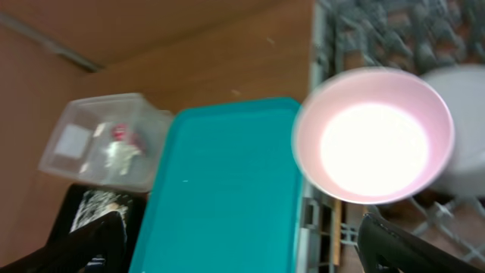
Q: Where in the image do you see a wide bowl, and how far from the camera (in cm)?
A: <373, 136>, 22.4 centimetres
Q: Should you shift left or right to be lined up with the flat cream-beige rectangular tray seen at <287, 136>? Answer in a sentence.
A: I don't see any flat cream-beige rectangular tray in this image.
